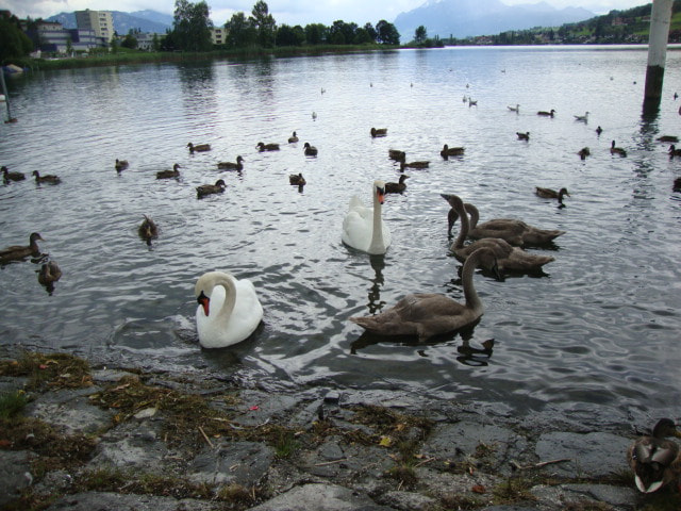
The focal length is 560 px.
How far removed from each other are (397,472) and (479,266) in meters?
7.07

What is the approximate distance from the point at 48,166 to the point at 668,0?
31914mm

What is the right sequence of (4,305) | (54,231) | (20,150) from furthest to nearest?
(20,150) → (54,231) → (4,305)

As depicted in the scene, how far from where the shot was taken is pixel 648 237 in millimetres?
12336

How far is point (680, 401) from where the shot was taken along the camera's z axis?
6.80 metres

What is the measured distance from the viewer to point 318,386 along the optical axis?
7.38m

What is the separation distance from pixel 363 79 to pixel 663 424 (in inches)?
2631

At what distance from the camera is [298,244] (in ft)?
42.1

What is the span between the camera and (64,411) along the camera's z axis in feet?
20.3

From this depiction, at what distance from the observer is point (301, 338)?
870cm

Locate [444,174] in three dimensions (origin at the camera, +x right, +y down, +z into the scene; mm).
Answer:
(3502, -2748, 18797)

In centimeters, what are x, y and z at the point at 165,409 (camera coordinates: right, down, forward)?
(-199, 175, 634)

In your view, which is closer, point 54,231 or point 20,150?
point 54,231

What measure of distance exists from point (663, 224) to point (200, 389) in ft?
37.6

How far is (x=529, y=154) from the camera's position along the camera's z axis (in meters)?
21.4

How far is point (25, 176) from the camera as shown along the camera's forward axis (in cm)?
2027

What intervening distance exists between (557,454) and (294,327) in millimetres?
4562

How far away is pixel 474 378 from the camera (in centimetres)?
751

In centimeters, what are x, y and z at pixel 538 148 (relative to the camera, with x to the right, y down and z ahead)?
(805, -434, 2259)

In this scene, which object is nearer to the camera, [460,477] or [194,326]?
[460,477]

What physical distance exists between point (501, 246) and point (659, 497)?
6993 millimetres

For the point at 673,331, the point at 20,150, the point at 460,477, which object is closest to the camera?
the point at 460,477
